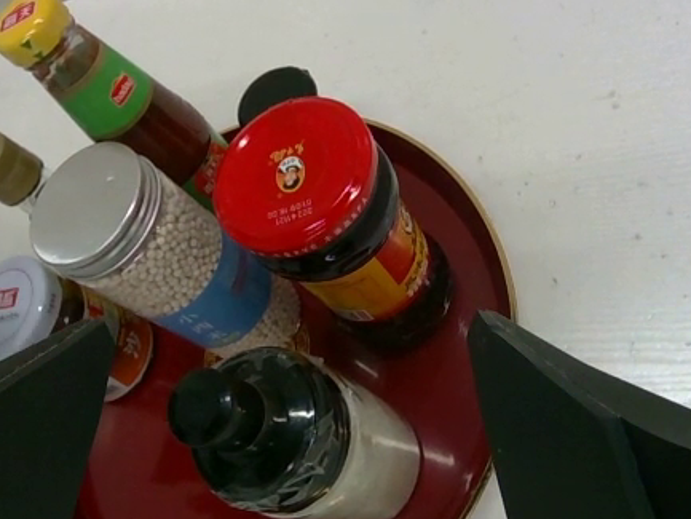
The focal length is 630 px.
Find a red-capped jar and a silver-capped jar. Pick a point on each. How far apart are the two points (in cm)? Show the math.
Red-capped jar: at (308, 186), depth ≈ 22.6 cm
Silver-capped jar: at (112, 225), depth ≈ 23.9 cm
Difference across the image ≈ 7.6 cm
Depth difference = 23.9 - 22.6 = 1.3 cm
Distance = sqrt(difference across the image^2 + depth difference^2) = sqrt(7.6^2 + 1.3^2) = 7.7 cm
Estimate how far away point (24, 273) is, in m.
0.34
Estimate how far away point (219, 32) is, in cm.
51.1
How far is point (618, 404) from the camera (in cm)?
8.7
